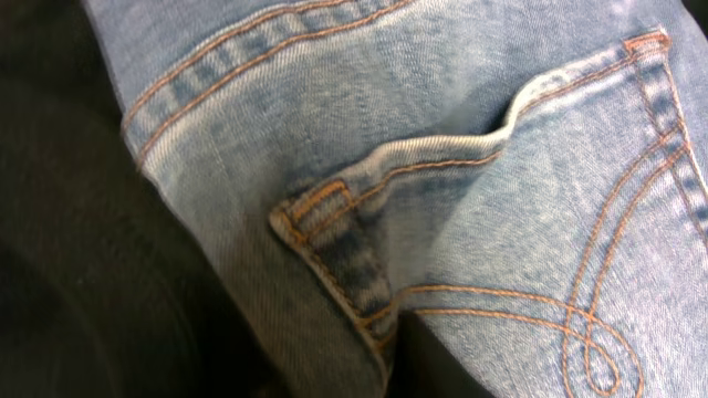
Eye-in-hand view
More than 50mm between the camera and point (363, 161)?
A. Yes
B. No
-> A. Yes
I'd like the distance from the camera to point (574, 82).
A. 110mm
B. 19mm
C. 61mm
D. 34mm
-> A. 110mm
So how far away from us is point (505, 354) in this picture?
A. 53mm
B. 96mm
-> B. 96mm
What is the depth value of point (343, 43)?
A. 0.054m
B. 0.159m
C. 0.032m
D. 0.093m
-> D. 0.093m
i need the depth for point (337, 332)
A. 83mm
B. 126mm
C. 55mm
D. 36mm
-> A. 83mm
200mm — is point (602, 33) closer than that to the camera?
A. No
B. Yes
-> B. Yes
